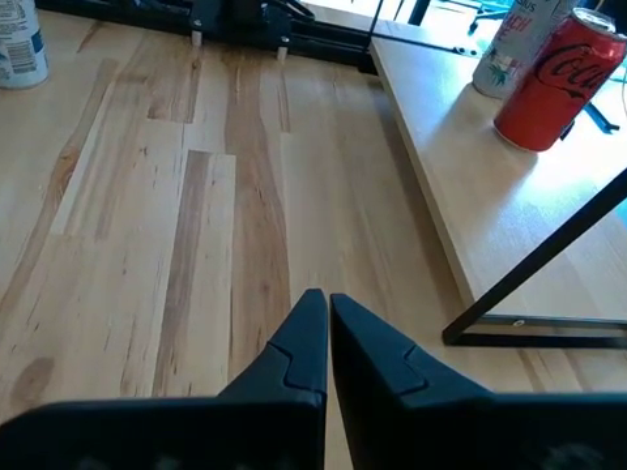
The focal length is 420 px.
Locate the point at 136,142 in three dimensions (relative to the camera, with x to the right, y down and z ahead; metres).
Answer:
(-0.161, -0.083, 0.378)

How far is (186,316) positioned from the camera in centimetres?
28.2

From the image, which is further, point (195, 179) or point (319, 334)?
point (195, 179)

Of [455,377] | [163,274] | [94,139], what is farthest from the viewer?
[94,139]

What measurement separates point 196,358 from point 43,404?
0.086 meters

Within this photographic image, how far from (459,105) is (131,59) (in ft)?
1.212

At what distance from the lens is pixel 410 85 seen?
484 mm

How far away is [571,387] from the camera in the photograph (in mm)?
324

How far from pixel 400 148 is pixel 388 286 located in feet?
0.643

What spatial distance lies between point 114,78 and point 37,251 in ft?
0.750

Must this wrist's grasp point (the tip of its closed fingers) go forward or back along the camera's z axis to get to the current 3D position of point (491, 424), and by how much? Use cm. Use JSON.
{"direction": "back", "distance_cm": 7.2}

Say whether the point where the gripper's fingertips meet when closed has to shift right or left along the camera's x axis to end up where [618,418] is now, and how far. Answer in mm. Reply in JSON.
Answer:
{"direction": "right", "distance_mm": 19}

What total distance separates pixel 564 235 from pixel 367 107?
1.116 feet

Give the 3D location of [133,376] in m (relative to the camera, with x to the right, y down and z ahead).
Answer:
(-0.107, 0.085, 0.248)

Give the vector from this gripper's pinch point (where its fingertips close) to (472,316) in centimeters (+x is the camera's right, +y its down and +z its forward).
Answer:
(10.2, 3.7, 18.4)

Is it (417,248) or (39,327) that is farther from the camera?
(417,248)

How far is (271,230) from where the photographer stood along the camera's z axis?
0.351m

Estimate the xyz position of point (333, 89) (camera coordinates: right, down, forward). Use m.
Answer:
(0.025, -0.180, 0.527)

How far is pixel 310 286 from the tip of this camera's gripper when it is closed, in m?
0.216

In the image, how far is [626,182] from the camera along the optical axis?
19.3 cm

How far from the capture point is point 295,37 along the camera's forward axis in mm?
553

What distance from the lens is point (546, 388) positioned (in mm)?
318

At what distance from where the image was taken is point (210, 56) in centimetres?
50.7

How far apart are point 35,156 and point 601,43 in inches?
19.30

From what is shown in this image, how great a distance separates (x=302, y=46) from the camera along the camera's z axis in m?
0.553

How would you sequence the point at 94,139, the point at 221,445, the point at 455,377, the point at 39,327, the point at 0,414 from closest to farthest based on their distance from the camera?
the point at 221,445 → the point at 455,377 → the point at 0,414 → the point at 39,327 → the point at 94,139

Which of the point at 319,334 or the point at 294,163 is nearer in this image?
the point at 319,334
